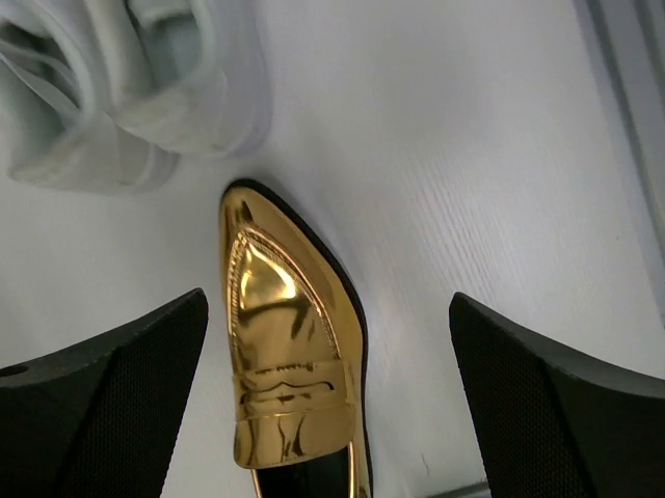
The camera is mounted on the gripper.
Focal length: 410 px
Is the spot at pixel column 80, row 317 located more distant from the camera compared to the spot at pixel column 94, row 407? Return a boolean.
True
Depth of the spot at pixel column 421, row 26 from the viewer? Answer in centimeters. Just the number.
28.6
Distance between the spot at pixel column 394, row 271 and the spot at pixel column 270, row 164 please
Answer in centimeters. Just the number.
12.5
So how far away from us is the spot at pixel column 405, row 102 in this picture? Answer in centimeters. Just the number.
29.5
Find the depth of the spot at pixel column 289, row 56. Answer in centimeters. Just the number.
29.6
How far are the spot at pixel column 421, row 26 and the spot at pixel column 289, row 56 from each other? Answer in centimeters. Just the number.
9.7
The spot at pixel column 270, row 164 is how far from the camera? Answer in centimeters. Just the number.
30.9
Can you estimate how far the spot at pixel column 405, row 102 is from the spot at pixel column 94, row 407? Answer in centimeters. Just the number.
27.4
